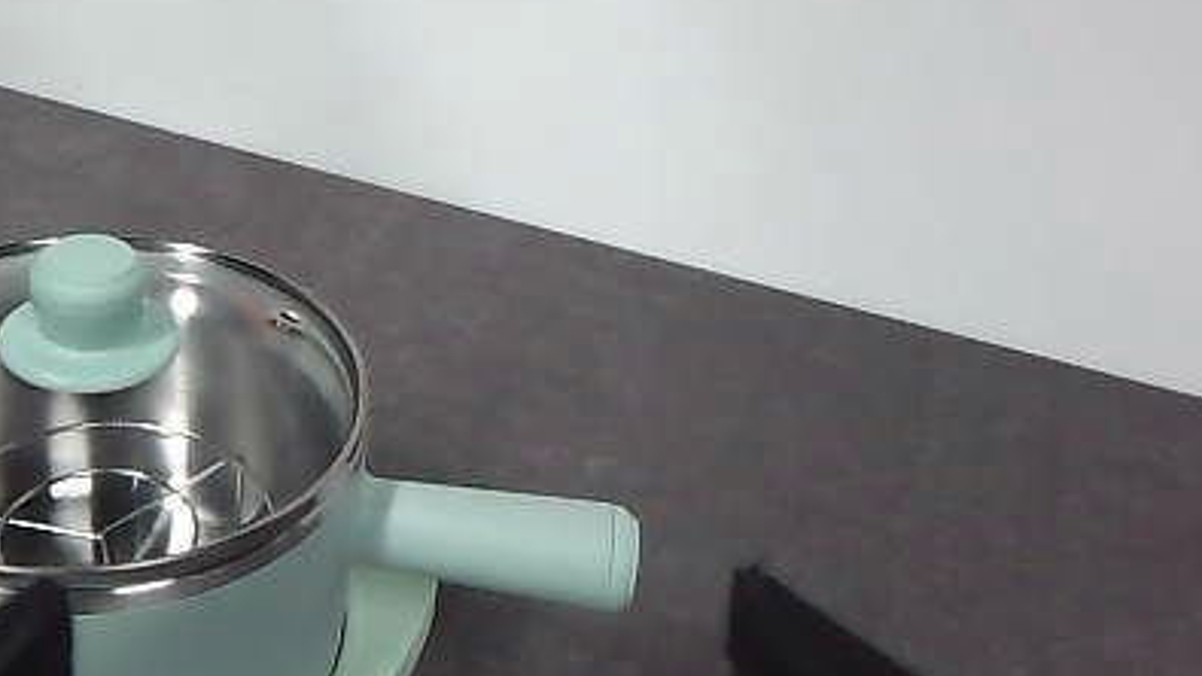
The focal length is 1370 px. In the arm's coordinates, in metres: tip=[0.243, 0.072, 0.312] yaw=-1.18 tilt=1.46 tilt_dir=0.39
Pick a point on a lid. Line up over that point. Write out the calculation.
Lid: at (41, 449)
Spot straight below the gripper: below the picture
Gap right in the picture: about -0.106 m
Gap up in the picture: about 0.266 m
Picture right, in the arm's axes = (cos(yaw), sin(yaw)) = (cos(-1.18), sin(-1.18)) = (0.381, -0.925)
Picture up, in the arm's axes = (-sin(yaw), cos(yaw)) = (0.925, 0.381)
Move = gap right * picture right + gap up * picture up = -0.106 * (0.381, -0.925) + 0.266 * (0.925, 0.381) = (0.206, 0.199) m
New position = tip + move = (0.243, 0.072) + (0.206, 0.199) = (0.449, 0.271) m
Length of the move = sqrt(0.206^2 + 0.199^2) = 0.286 m
Already lined up (within 0.02 m)? 0.286 >= 0.02, so no
